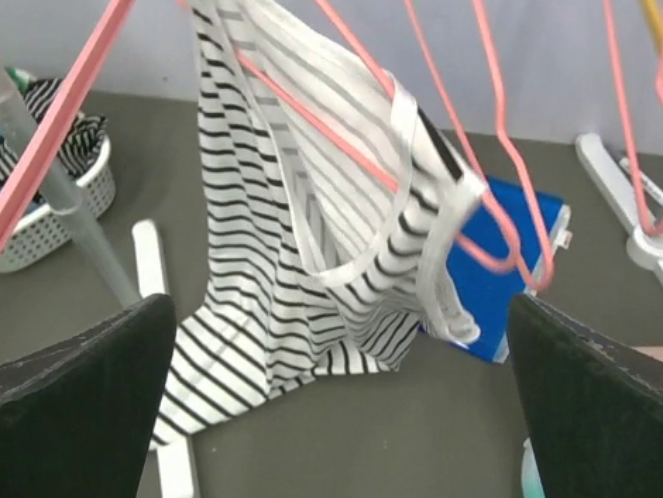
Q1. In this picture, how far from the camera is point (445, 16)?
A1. 667 mm.

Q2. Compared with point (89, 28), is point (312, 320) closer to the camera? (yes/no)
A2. Yes.

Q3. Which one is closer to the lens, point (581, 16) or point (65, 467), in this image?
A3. Point (65, 467).

